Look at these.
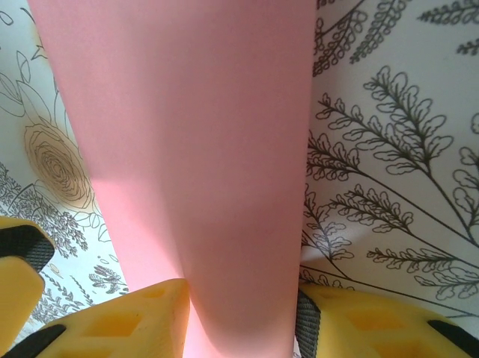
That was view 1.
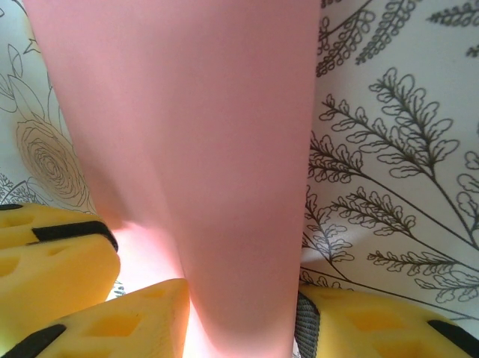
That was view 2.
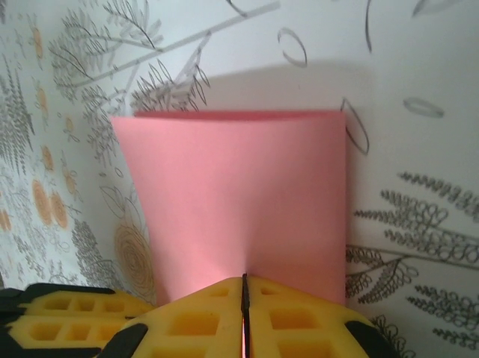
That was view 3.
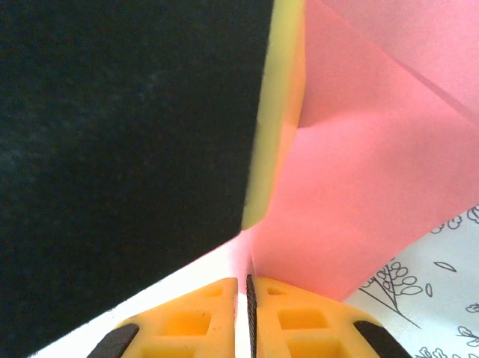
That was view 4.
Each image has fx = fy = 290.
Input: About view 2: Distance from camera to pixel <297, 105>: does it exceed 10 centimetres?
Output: No.
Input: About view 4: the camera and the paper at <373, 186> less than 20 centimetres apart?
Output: Yes.
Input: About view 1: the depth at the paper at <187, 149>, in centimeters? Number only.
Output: 7.3
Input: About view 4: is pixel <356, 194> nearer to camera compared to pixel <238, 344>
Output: Yes.
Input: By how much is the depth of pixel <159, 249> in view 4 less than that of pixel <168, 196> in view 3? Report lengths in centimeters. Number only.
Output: 7.7
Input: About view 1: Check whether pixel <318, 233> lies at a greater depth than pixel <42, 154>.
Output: No.
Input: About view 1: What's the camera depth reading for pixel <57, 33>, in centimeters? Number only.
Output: 8.1
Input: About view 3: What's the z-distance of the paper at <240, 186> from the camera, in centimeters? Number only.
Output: 8.5
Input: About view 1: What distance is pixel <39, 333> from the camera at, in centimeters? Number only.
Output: 5.9
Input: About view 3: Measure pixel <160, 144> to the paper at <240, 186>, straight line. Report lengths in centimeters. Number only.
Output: 3.9
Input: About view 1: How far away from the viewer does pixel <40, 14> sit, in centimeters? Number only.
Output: 8.2
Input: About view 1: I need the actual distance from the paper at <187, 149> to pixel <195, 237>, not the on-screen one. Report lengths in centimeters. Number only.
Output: 2.7
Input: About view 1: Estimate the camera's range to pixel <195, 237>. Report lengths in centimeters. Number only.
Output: 8.4
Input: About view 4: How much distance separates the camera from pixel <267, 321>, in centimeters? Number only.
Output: 6.3
